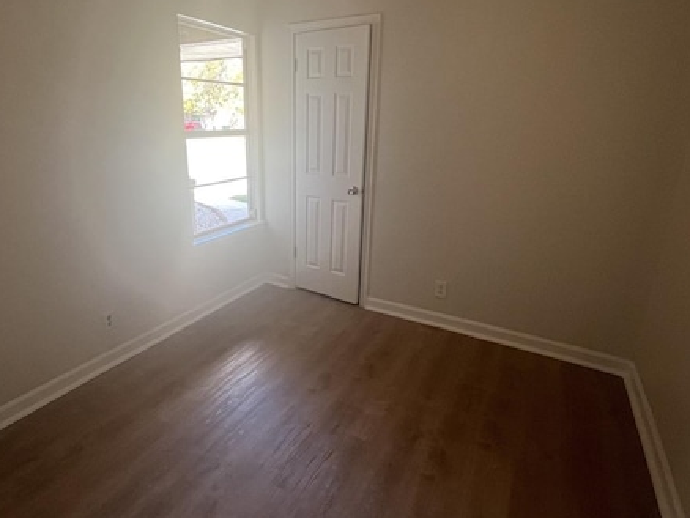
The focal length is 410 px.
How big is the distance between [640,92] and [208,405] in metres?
2.84

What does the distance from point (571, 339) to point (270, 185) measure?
2.51 m

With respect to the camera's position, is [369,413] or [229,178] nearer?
[369,413]

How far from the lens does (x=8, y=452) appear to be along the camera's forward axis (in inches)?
71.2

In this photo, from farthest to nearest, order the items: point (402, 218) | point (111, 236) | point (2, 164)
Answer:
point (402, 218) > point (111, 236) > point (2, 164)

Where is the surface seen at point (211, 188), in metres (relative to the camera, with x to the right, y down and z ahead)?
(-1.07, -0.57, 3.17)

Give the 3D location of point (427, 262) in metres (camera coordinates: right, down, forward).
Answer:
(0.58, 0.01, 3.12)

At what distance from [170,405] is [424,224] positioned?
6.62 ft

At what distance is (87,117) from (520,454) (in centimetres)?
275

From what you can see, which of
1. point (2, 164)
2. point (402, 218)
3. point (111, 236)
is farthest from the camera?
point (402, 218)

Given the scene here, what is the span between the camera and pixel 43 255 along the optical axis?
6.54ft

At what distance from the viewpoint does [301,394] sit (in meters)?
2.35

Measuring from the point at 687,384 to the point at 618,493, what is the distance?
1.74 feet

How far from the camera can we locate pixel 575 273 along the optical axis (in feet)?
8.89

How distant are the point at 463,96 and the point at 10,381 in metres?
3.04

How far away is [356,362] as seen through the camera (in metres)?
2.68

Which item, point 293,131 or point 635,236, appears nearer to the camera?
point 635,236

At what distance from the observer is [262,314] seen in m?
3.24

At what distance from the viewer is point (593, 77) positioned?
2.38 m

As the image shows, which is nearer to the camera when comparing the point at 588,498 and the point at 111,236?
the point at 588,498

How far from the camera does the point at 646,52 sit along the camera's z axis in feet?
7.39

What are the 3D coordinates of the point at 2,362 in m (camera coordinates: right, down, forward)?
(-1.69, 0.51, 1.91)

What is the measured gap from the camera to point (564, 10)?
2348 mm
